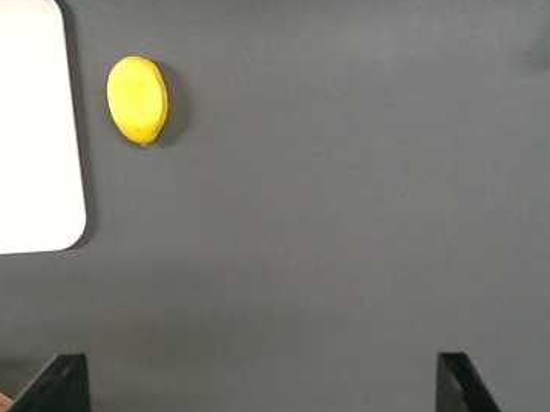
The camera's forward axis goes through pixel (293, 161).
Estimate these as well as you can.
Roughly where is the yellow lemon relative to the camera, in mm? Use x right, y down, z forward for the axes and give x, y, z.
(-151, -73, 563)
